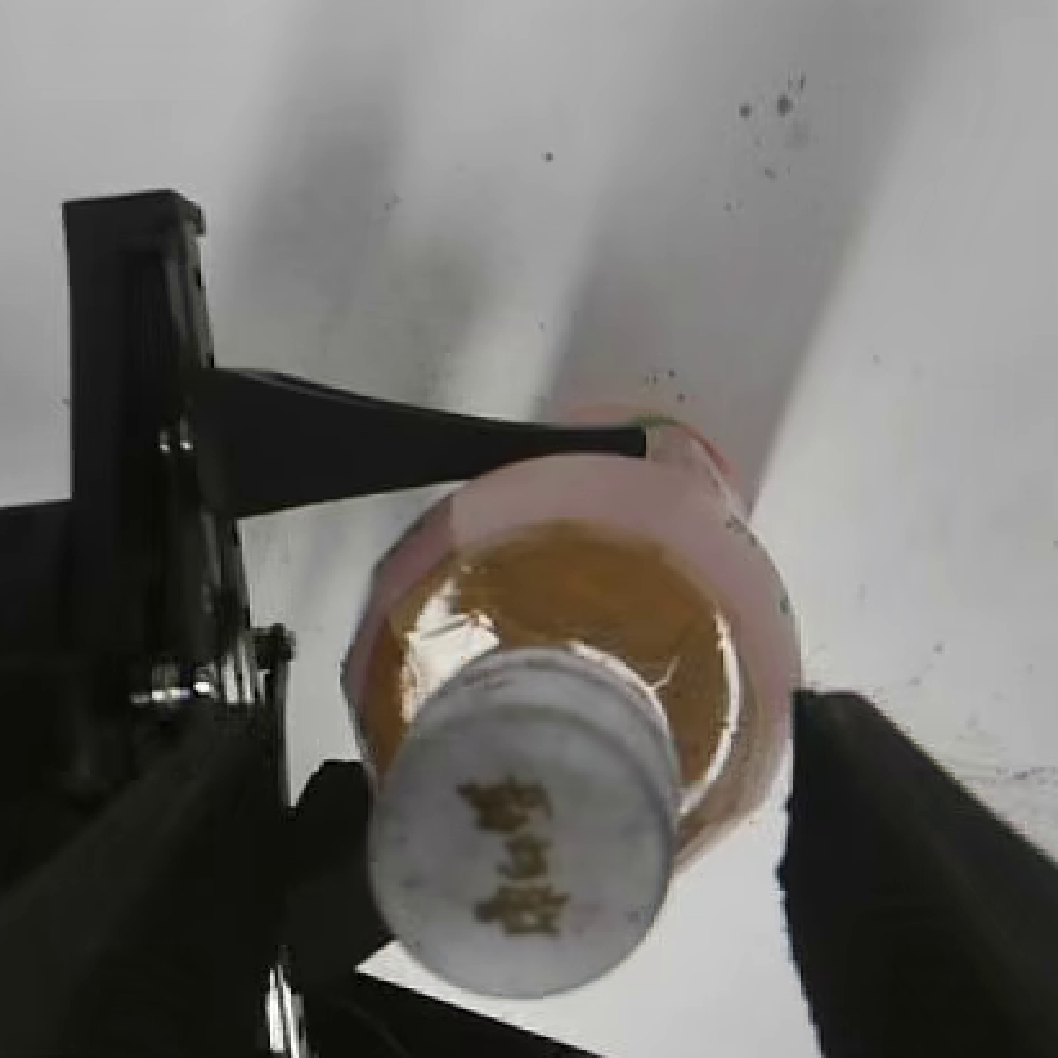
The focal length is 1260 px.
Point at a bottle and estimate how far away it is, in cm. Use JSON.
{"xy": [495, 691], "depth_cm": 12.0}
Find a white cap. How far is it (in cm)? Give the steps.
Pixel: (529, 804)
Edges: (525, 649), (525, 994)
Size in the image = 994 - 649 = 345 px
Physical size: about 3.2 cm
Depth = focal length * physical size / size in the image = 1260 * 3.2 / 345 = 11.7 cm
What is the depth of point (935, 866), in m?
0.086
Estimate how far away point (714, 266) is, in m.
0.320
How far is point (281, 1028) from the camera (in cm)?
22.3
